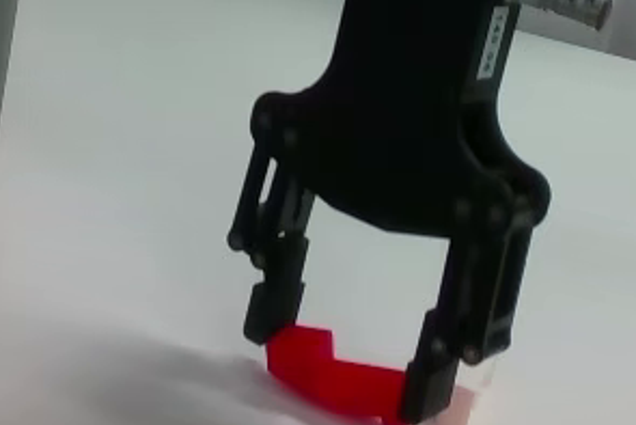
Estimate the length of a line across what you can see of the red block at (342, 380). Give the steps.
Physical size ≈ 4.4 cm
Endpoints: (269, 341), (397, 409)
Size in pixels = sqrt((397 - 269)^2 + (409 - 341)^2) = 145 px
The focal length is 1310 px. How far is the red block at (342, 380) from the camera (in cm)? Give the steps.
Depth = focal length * physical size / size in pixels = 1310 * 4.4 / 145 = 39.8 cm
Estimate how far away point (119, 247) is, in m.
0.470
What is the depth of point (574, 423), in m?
0.413
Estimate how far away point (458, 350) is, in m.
0.356
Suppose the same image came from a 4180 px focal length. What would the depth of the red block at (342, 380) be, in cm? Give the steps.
Depth = focal length * physical size / size in pixels = 4180 * 4.4 / 145 = 126.8 cm
